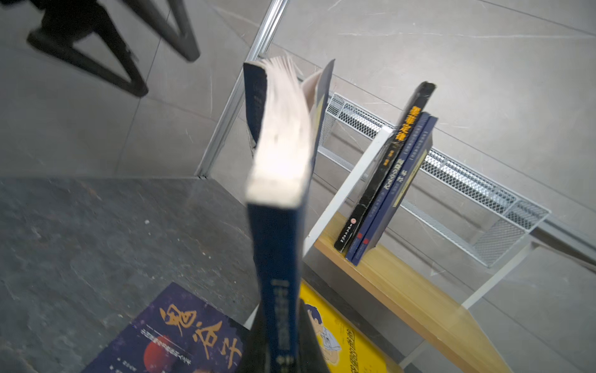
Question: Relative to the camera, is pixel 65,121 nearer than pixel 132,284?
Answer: No

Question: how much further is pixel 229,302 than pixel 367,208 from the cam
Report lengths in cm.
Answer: 10.5 cm

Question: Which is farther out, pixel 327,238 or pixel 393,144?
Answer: Pixel 327,238

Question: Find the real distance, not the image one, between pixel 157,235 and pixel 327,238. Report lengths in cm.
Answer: 33.6 cm

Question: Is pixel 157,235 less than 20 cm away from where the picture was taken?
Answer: No

